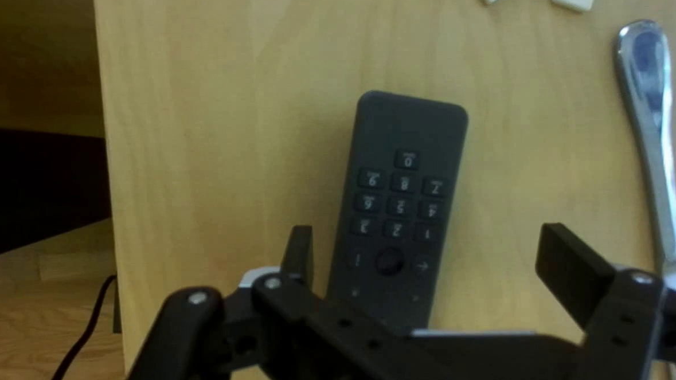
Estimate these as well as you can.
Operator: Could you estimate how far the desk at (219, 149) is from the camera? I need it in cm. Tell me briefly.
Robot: Measured from the camera, the desk at (219, 149) is 19.0 cm away.
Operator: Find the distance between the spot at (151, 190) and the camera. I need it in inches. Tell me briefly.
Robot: Looking through the camera, the spot at (151, 190) is about 7.4 in away.
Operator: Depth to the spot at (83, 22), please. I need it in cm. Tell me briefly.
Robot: In camera coordinates, the spot at (83, 22) has a depth of 94.1 cm.
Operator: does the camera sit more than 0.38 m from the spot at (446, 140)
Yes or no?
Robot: No.
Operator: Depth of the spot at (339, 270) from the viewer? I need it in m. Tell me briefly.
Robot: From the viewpoint of this photo, the spot at (339, 270) is 0.173 m away.
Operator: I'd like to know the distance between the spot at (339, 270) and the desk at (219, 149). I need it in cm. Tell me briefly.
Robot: The estimated distance from the desk at (219, 149) to the spot at (339, 270) is 7.6 cm.
